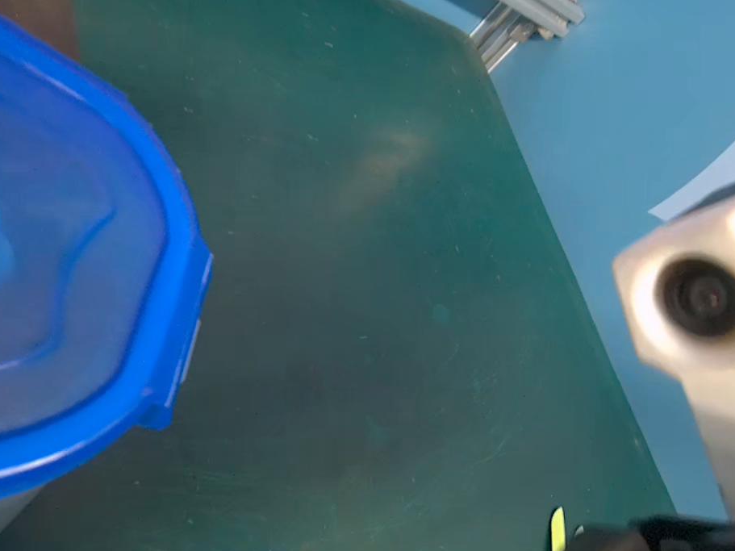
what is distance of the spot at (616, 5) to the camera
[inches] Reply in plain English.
The range from the camera to the spot at (616, 5) is 21.8in.
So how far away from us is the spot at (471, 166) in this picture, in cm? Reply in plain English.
Relative to the camera, the spot at (471, 166) sits at a depth of 45.3cm.
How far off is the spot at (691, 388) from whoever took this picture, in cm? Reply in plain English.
The range from the camera to the spot at (691, 388) is 11.2cm.
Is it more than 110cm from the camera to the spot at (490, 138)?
no
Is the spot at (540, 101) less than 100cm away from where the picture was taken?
yes
